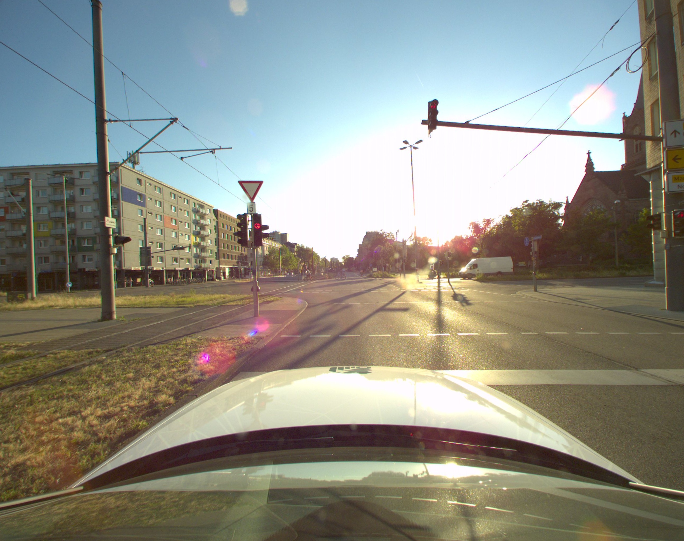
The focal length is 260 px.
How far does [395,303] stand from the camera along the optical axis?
1155 cm

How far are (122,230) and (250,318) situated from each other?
50057mm

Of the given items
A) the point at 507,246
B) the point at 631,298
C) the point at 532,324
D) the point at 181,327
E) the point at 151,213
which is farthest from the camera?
the point at 507,246

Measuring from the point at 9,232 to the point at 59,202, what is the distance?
10597 mm

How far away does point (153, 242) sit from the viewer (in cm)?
5028

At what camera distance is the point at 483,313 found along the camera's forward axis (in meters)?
8.61

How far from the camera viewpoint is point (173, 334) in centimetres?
663

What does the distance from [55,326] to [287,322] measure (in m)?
7.34

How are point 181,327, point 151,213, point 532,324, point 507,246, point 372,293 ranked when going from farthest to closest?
point 507,246 > point 151,213 > point 372,293 > point 181,327 > point 532,324

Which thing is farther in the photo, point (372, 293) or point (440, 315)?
point (372, 293)

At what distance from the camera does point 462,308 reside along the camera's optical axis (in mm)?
9635

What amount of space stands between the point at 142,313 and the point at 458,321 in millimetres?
11797

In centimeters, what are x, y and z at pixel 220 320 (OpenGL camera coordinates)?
(-409, -166, -829)

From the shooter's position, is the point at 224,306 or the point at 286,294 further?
the point at 286,294

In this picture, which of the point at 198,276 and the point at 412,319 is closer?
the point at 412,319

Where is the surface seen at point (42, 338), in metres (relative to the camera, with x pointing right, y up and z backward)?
(-7.84, -1.77, -6.58)

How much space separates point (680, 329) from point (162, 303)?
61.2 feet

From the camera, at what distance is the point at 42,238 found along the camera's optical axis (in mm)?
43429

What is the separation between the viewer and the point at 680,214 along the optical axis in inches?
2201

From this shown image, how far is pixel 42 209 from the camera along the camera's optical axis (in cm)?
4355

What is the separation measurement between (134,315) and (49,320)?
2427 mm

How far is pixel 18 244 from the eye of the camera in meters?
44.0

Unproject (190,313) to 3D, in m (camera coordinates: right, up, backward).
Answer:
(-6.47, -1.81, -10.60)
